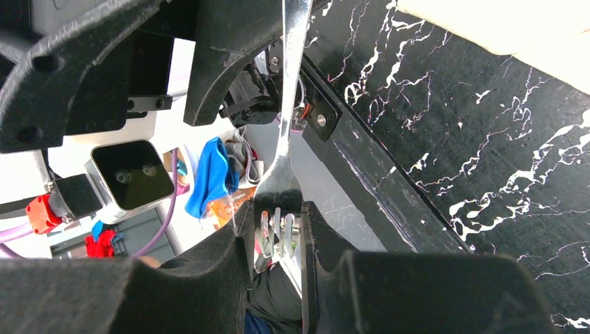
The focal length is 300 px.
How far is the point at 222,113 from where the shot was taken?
1.340 feet

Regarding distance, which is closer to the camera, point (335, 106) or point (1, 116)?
point (1, 116)

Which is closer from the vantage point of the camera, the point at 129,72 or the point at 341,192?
the point at 129,72

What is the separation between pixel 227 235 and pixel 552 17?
251 mm

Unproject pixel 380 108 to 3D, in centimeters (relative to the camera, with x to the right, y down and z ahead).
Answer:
(10.8, -7.9, 38.6)

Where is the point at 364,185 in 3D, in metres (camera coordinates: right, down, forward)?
(0.104, 0.023, 0.457)

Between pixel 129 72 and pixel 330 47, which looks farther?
pixel 330 47

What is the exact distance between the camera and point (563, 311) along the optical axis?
0.282m

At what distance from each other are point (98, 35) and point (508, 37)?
0.263 m

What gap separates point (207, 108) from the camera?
187mm

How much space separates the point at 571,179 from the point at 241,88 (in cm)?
36.9

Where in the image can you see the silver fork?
(289, 97)

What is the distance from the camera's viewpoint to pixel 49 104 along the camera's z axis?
0.109 m

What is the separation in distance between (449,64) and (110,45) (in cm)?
29.5

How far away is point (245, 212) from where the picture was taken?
0.122 m

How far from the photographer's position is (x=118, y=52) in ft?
0.449

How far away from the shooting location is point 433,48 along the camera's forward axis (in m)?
0.303

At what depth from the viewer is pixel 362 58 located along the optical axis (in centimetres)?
38.3
